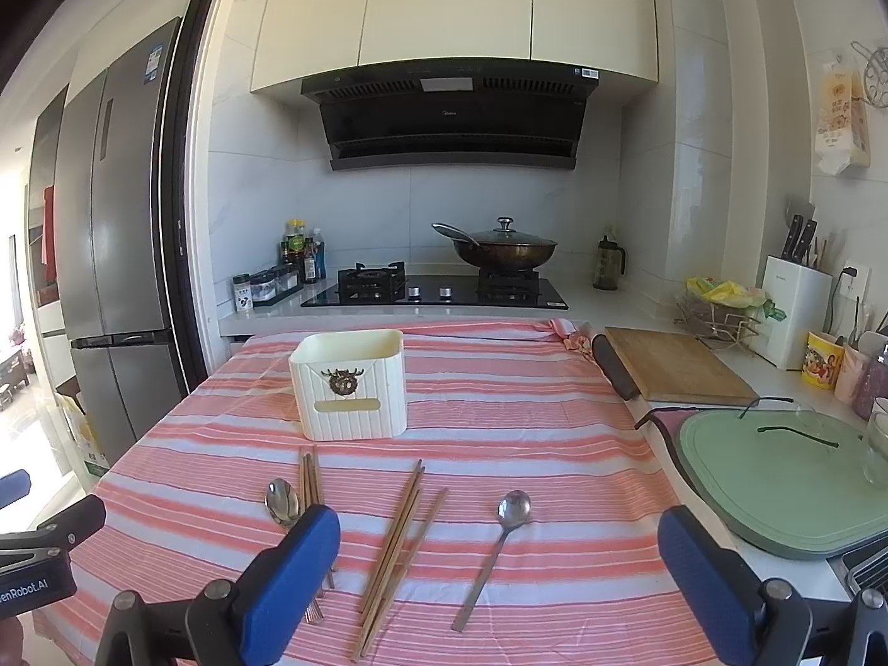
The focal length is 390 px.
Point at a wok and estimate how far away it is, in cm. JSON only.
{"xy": [502, 250], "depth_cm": 101.1}
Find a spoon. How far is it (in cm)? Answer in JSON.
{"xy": [516, 506], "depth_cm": 40.4}
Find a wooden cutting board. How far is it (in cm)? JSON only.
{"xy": [669, 367], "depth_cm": 62.7}
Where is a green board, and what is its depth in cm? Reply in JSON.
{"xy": [799, 497], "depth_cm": 32.0}
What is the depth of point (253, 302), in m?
0.97
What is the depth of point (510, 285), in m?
1.11
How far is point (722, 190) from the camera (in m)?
0.83
